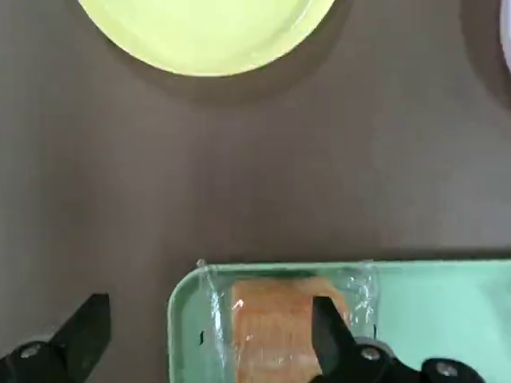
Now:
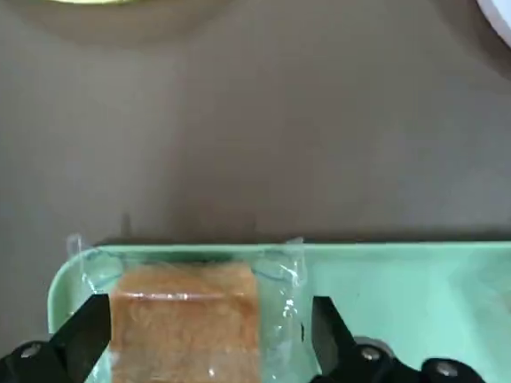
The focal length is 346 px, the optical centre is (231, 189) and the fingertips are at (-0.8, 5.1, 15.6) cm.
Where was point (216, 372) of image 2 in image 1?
[311, 363]
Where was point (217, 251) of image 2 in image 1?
[304, 268]
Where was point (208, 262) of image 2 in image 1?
[296, 277]
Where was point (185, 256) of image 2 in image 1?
[278, 272]
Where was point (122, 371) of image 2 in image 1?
[243, 361]
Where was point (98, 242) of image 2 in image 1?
[210, 261]
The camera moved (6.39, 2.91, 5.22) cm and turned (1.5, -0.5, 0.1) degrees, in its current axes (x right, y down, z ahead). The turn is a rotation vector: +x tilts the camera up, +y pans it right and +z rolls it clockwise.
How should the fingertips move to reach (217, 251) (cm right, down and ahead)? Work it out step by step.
Same point in image 1: (304, 268)
Lens distortion: small
With the camera's turn undone = (304, 268) rotated by (-1.5, 0.5, -0.1) degrees = (308, 278)
Disparity in x = 308 - 217 = 91 px
Pixels from centre = 308 - 231 = 77 px
Depth = (focal length * move right - pixels from centre * move ahead) / disparity = (346 * 6.39 - 77 * 5.22) / 91 = (2210.94 - 401.94) / 91 = 1809 / 91 = 19.9 cm
Right of the camera = (x - centre x) * depth / focal length = (217 - 231) * 19.9 / 346 = -0.8 cm
Down from the camera = (y - centre y) * depth / focal length = (251 - 189) * 19.9 / 346 = 3.6 cm
Offset = (right, down, depth) - fingertips = (-0.8, 3.6, 19.9) - (-0.8, 5.1, 15.6) = (0.0, -1.5, 4.3) cm
If I closed now, would that point be between the fingertips? no
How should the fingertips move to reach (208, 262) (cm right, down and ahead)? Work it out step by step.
Same point in image 1: (296, 277)
Lens distortion: small
With the camera's turn undone = (296, 277) rotated by (-1.5, 0.5, -0.1) degrees = (300, 287)
Disparity in x = 300 - 208 = 92 px
Pixels from centre = 300 - 231 = 69 px
Depth = (focal length * move right - pixels from centre * move ahead) / disparity = (346 * 6.39 - 69 * 5.22) / 92 = (2210.94 - 360.18) / 92 = 1850.76 / 92 = 20.1 cm
Right of the camera = (x - centre x) * depth / focal length = (208 - 231) * 20.1 / 346 = -1.3 cm
Down from the camera = (y - centre y) * depth / focal length = (262 - 189) * 20.1 / 346 = 4.2 cm
Offset = (right, down, depth) - fingertips = (-1.3, 4.2, 20.1) - (-0.8, 5.1, 15.6) = (-0.5, -0.9, 4.5) cm
If I closed now, would that point be between the fingertips? no
